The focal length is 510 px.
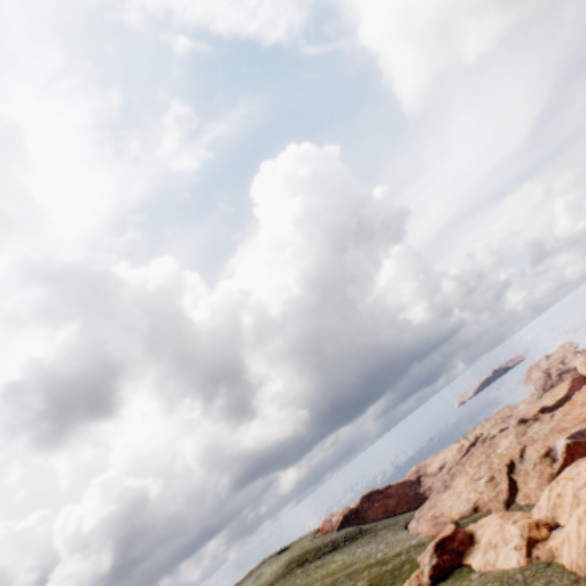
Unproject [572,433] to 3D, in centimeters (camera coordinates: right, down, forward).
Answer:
(3882, 1985, 6420)

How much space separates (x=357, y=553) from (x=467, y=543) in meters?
24.8

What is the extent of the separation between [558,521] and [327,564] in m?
41.2

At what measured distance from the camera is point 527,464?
228 ft

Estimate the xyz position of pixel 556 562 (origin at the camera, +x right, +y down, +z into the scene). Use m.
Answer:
(21.86, 22.54, 37.52)

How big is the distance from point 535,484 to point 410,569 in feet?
68.2

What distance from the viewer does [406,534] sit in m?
74.6

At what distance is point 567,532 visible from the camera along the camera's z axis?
3729cm

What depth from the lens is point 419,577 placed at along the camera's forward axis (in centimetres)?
4928

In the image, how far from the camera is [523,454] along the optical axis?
72.0 metres

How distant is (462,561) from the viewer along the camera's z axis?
167 feet

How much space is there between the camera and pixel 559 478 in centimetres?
4870

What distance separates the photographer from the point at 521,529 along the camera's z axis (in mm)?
43769

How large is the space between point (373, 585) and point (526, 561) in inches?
788

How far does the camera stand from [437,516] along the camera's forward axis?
244 ft

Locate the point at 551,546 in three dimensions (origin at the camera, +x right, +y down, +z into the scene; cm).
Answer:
(2258, 2233, 3966)
